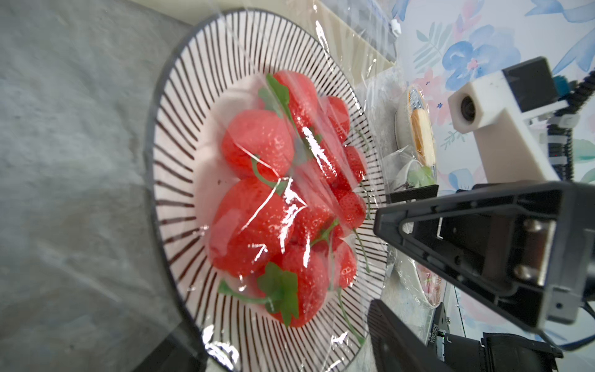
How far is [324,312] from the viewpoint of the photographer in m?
0.138

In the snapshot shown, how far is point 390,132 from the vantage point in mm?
389

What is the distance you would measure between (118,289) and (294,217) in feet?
0.253

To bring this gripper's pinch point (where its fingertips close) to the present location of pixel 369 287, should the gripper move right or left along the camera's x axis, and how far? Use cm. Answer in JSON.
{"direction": "right", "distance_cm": 6.5}

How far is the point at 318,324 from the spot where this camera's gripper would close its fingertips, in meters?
0.049

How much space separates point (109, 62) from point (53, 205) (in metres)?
0.061

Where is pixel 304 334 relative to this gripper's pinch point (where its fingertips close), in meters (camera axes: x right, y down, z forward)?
(0.006, 0.028, 0.025)

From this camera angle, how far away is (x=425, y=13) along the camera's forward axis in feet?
1.810

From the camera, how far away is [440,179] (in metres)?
0.602

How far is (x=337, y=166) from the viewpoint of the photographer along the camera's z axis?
0.144 m

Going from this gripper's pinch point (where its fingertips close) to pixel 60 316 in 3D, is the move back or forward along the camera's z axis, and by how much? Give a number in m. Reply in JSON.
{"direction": "back", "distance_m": 0.024}

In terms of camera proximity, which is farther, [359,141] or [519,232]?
[359,141]

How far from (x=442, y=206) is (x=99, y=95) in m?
0.178

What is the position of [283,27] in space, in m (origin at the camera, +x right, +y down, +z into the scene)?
(-0.006, -0.095, 0.131)

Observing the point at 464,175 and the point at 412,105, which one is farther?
the point at 464,175

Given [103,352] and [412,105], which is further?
[412,105]

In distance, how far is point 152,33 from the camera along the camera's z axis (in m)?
0.107

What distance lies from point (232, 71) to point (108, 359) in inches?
4.90

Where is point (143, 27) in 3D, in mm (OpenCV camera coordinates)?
(-75, -76, 104)

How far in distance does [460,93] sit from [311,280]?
0.556 feet

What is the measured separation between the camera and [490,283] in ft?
0.366

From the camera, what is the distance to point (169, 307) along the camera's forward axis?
9.5cm

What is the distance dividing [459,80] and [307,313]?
68.6 cm

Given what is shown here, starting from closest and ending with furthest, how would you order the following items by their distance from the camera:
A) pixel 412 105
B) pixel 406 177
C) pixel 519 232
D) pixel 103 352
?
pixel 103 352 → pixel 519 232 → pixel 406 177 → pixel 412 105

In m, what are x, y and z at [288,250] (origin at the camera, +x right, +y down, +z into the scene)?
(-0.002, 0.027, 0.098)

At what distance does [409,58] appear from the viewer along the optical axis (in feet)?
1.941

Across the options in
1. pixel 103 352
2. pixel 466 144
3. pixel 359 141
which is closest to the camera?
pixel 103 352
